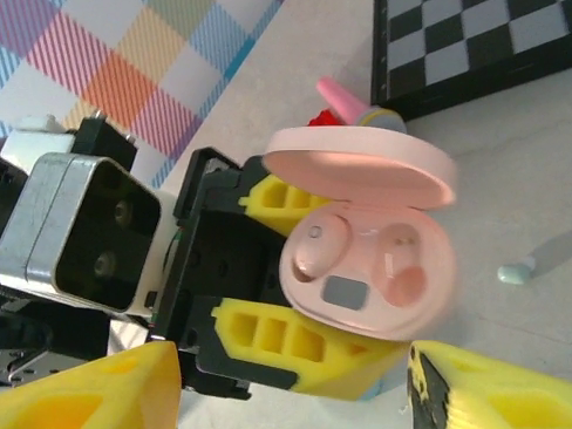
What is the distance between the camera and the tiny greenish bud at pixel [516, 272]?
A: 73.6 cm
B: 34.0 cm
B
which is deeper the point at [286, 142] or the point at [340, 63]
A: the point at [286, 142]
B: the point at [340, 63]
B
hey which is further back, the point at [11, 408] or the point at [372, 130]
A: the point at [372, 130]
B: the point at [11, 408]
A
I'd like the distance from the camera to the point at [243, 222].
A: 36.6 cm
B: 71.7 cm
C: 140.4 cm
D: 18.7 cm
D
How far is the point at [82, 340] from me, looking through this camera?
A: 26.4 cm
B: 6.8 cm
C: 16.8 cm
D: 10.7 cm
A
